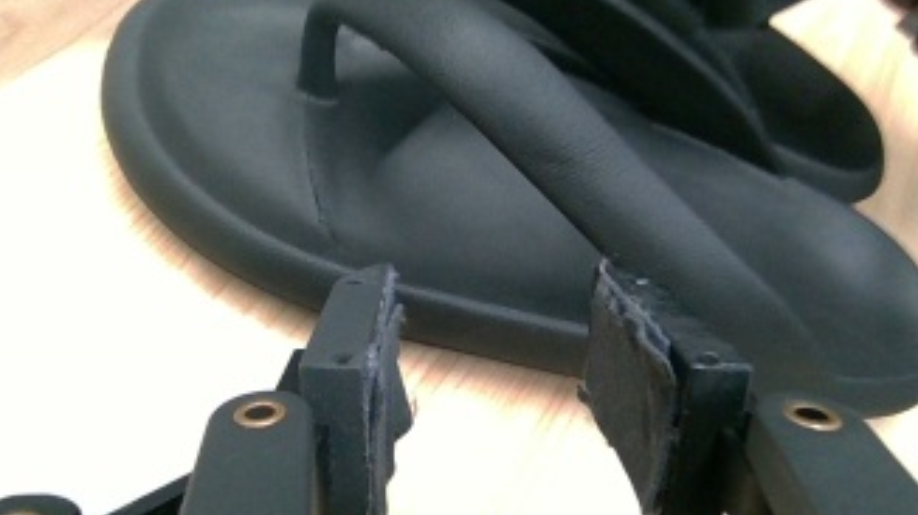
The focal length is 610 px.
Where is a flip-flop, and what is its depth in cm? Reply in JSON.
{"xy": [330, 147], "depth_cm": 17.3}
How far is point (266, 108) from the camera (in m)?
0.17
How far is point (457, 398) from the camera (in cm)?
17.0
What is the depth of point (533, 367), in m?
0.18
